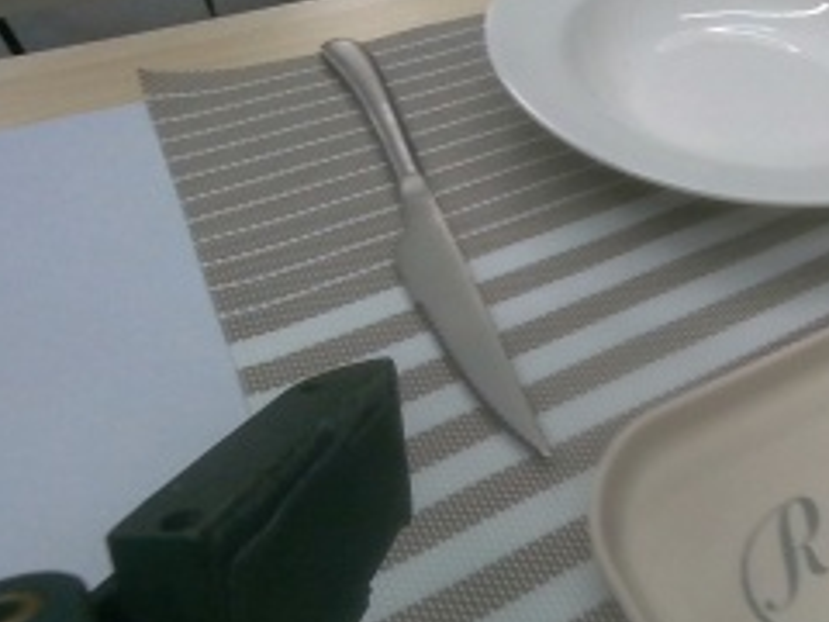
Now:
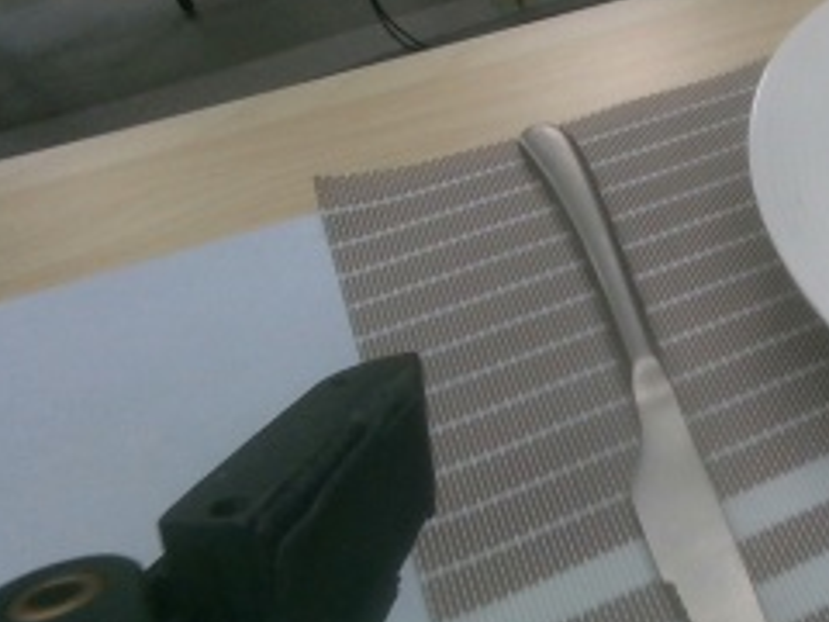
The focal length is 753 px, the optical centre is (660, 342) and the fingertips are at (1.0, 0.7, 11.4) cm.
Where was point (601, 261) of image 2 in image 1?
[381, 120]
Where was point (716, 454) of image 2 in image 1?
[465, 235]
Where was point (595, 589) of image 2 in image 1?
[364, 316]
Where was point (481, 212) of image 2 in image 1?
[287, 99]
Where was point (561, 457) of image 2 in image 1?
[344, 242]
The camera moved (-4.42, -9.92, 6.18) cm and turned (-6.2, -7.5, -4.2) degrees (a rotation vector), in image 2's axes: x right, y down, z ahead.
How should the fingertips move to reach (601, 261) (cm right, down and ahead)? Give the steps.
Match in image 1: (381, 120)
Lens distortion: small
Without the rotation = (381, 120) rotated by (6.2, 7.5, 4.2) degrees = (500, 22)
Parallax in y = 22 - 261 = -239 px
Pixels from centre = 22 - 342 = -320 px
Depth = (focal length · move down - pixels from centre · move ahead) / parallax = (753 · (-9.92) - (-320) · 6.18) / (-239) = (-7469.76 - (-1977.6)) / (-239) = -5492.16 / (-239) = 23.0 cm
Right of the camera = (x - centre x) · depth / focal length = (601 - 660) · 23.0 / 753 = -1.8 cm
Down from the camera = (y - centre y) · depth / focal length = (261 - 342) · 23.0 / 753 = -2.5 cm
From the fingertips = (right, down, depth) - fingertips = (-1.8, -2.5, 23.0) - (1.0, 0.7, 11.4) = (-2.8, -3.2, 11.6) cm
Between the fingers? no
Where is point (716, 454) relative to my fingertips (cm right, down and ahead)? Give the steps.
Match in image 1: (465, 235)
Lens distortion: small
Without the rotation = (465, 235) rotated by (6.2, 7.5, 4.2) degrees = (575, 143)
Parallax in y = 143 - 454 = -311 px
Pixels from centre = 143 - 342 = -199 px
Depth = (focal length · move down - pixels from centre · move ahead) / parallax = (753 · (-9.92) - (-199) · 6.18) / (-311) = (-7469.76 - (-1229.82)) / (-311) = -6239.94 / (-311) = 20.1 cm
Right of the camera = (x - centre x) · depth / focal length = (716 - 660) · 20.1 / 753 = 1.5 cm
Down from the camera = (y - centre y) · depth / focal length = (454 - 342) · 20.1 / 753 = 3.0 cm
From the fingertips = (right, down, depth) - fingertips = (1.5, 3.0, 20.1) - (1.0, 0.7, 11.4) = (0.5, 2.3, 8.7) cm
Between the fingers? no
